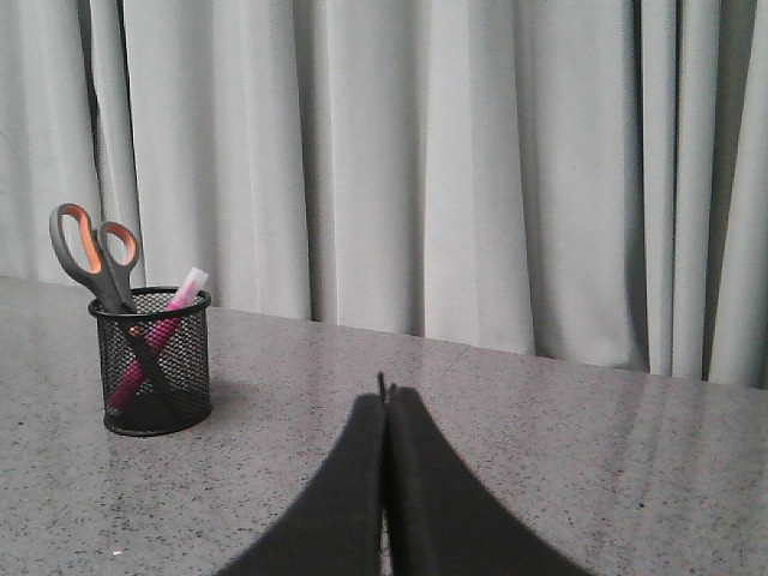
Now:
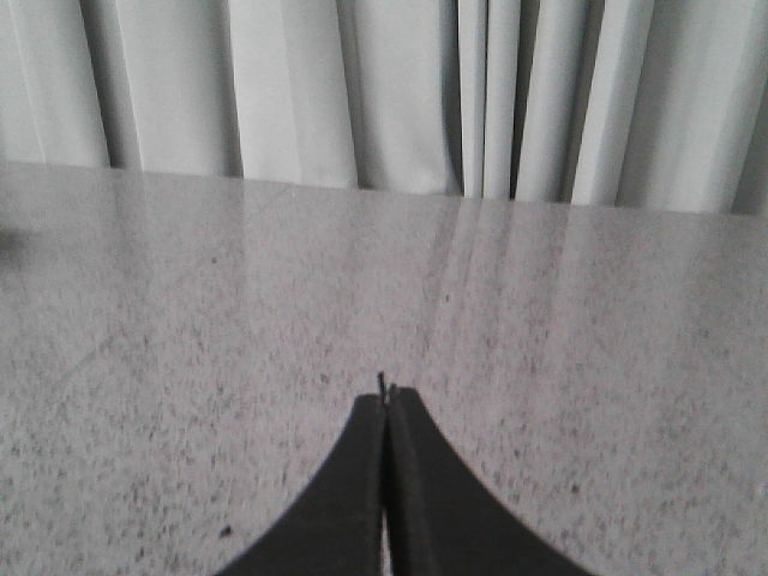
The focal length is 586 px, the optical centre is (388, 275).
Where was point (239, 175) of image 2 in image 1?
[422, 336]
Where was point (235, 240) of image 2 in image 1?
hidden
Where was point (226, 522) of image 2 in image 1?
out of view
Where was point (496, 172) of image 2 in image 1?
[686, 351]
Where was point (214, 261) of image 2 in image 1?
hidden
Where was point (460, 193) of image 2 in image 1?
[645, 369]
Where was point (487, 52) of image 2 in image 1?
[676, 234]
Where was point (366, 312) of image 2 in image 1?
[553, 510]
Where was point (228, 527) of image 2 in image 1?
out of view
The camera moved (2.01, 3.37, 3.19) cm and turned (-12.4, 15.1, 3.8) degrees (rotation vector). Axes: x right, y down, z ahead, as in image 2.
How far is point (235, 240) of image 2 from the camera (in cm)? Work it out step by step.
Same point in image 1: hidden, so can't triangulate
Estimated depth ≈ 47.1 cm
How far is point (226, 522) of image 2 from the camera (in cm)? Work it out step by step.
Same point in image 1: out of view, so can't triangulate
Estimated depth ≈ 21.1 cm
